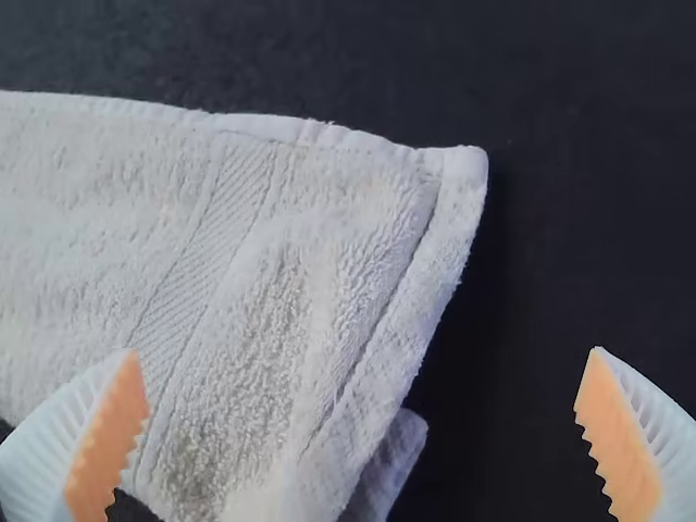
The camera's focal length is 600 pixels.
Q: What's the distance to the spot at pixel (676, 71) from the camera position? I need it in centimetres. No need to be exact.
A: About 17 cm.
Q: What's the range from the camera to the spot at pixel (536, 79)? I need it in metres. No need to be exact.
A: About 0.18 m.
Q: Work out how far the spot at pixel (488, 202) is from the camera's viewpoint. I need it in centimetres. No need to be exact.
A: About 17 cm.
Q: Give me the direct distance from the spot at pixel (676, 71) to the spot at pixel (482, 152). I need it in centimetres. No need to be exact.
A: About 8 cm.
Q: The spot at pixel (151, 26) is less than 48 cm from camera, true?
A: Yes.
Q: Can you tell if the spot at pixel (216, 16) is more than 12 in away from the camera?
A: No.
